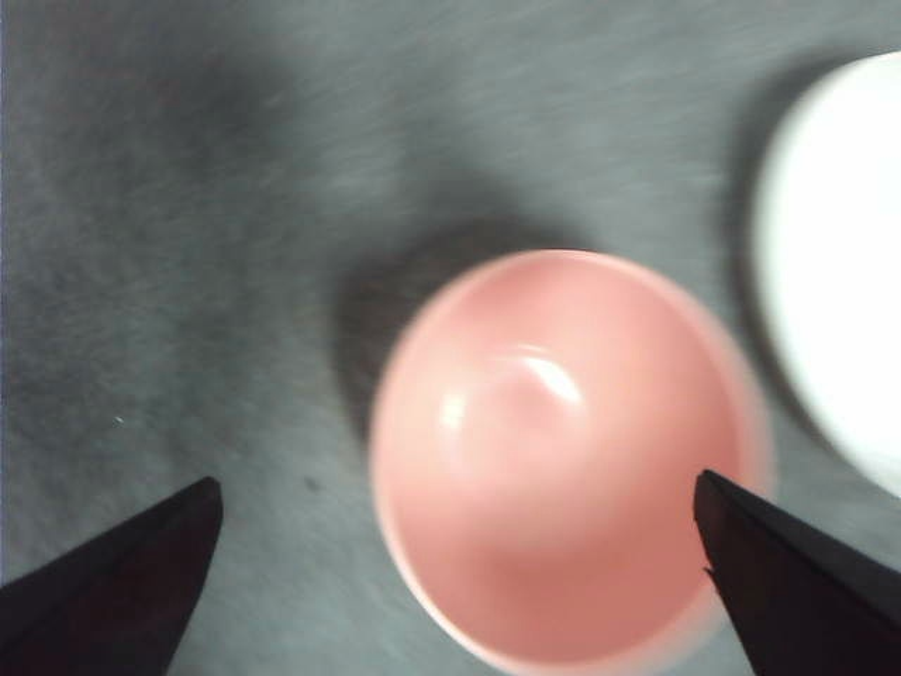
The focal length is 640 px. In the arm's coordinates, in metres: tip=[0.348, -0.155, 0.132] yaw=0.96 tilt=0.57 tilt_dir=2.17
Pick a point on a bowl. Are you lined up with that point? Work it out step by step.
Bowl: at (556, 454)
Spot straight below the gripper: (412, 477)
Offset right in the image ~ 0.060 m
Offset up in the image ~ 0.007 m
Image right, in the arm's axes = (cos(yaw), sin(yaw)) = (cos(0.96), sin(0.96)) = (0.574, 0.819)
Image up, in the arm's axes = (-sin(yaw), cos(yaw)) = (-0.819, 0.574)
Move = offset right * image right + offset up * image up = 0.060 * (0.574, 0.819) + 0.007 * (-0.819, 0.574) = (0.029, 0.053) m
New position = tip + move = (0.348, -0.155) + (0.029, 0.053) = (0.377, -0.102) m
Length of the move = sqrt(0.029**2 + 0.053**2) = 0.060 m
Lined up (within 0.02 m)? 0.060 >= 0.02, so no
